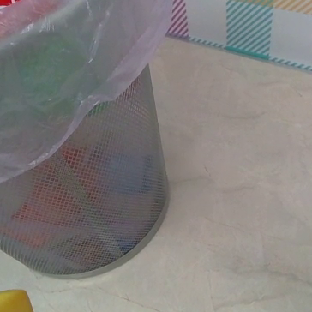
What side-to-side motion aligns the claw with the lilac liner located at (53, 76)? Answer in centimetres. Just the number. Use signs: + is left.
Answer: +7.3
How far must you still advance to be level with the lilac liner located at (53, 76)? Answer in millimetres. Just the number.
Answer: 105
